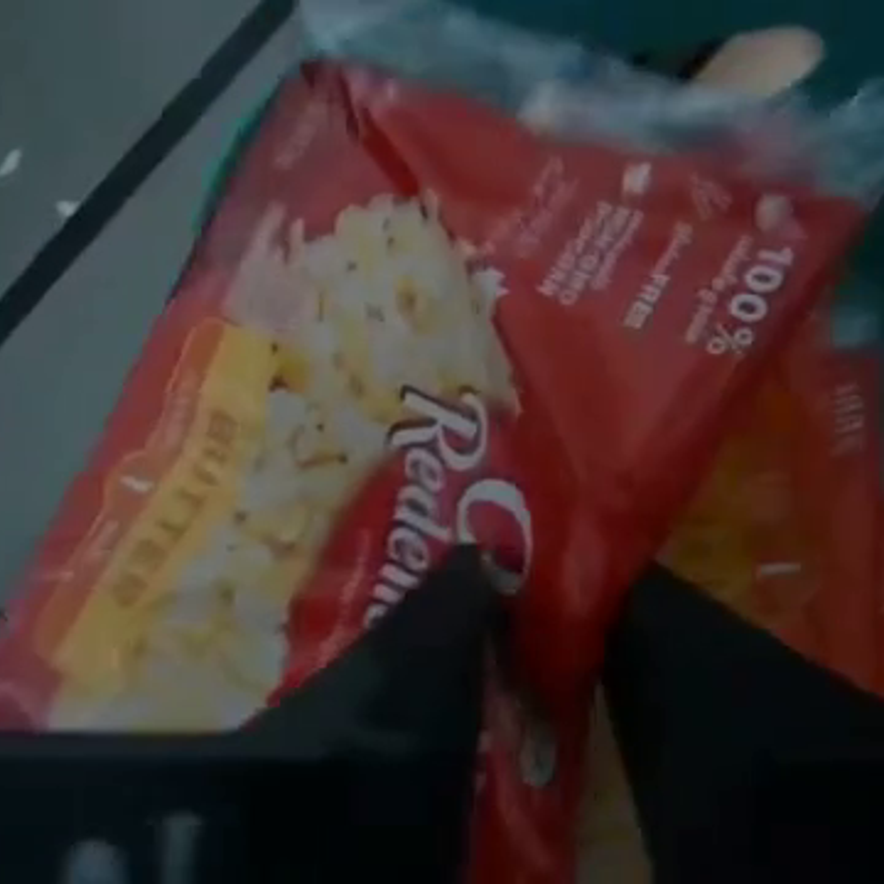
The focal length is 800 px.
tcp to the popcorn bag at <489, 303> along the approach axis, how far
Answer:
21 mm more.
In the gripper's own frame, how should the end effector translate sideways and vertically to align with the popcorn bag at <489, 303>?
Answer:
You'd move 9 mm left and 35 mm up.
